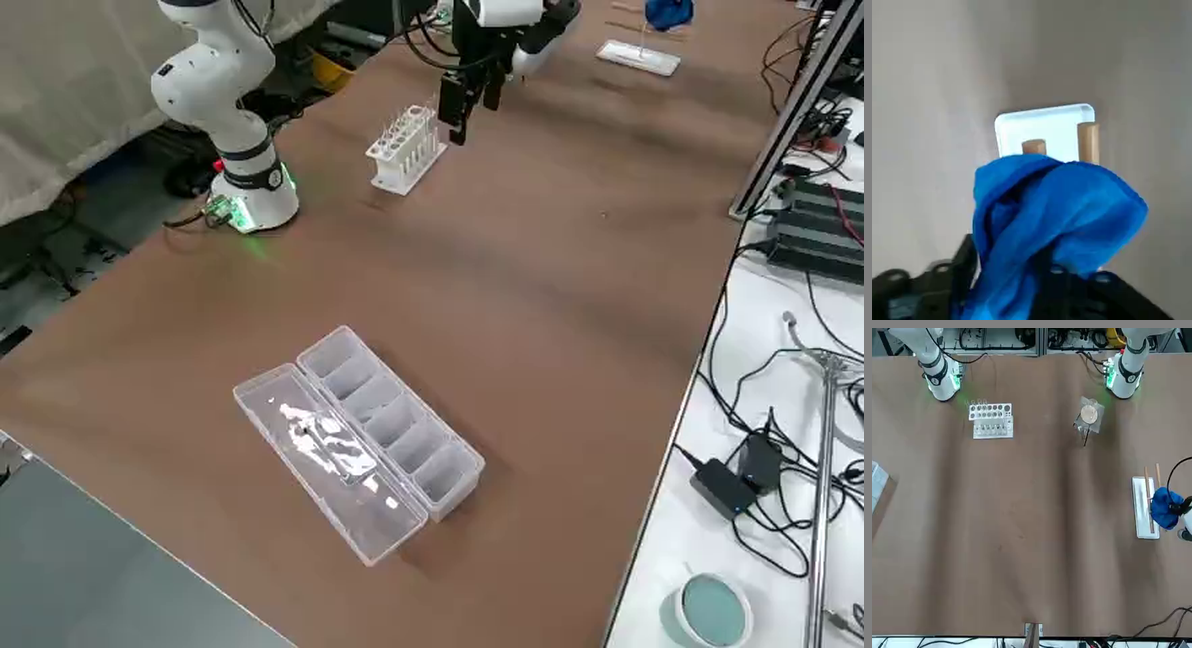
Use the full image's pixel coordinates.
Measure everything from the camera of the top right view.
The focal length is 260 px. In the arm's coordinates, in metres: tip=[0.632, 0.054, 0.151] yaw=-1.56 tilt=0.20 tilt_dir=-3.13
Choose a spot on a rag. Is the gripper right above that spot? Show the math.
Rag: pixel (1051, 230)
Going straight down, the gripper lands at: (1007, 247)
Gap right in the image ≈ 0.023 m
Gap up in the image ≈ 0.025 m
Image right, in the arm's axes = (cos(yaw), sin(yaw)) = (cos(-1.56), sin(-1.56)) = (0.011, -1.000)
Image up, in the arm's axes = (-sin(yaw), cos(yaw)) = (1.000, 0.011)
Move = gap right · image right + gap up · image up = 0.023 · (0.011, -1.000) + 0.025 · (1.000, 0.011) = (0.025, -0.023) m
Target = tip + move = (0.632, 0.054) + (0.025, -0.023) = (0.657, 0.031) m
Length of the move = √(0.025² + (-0.023)²) = 0.034 m
Lined up (within 0.02 m)? 0.034 ≥ 0.02, so no
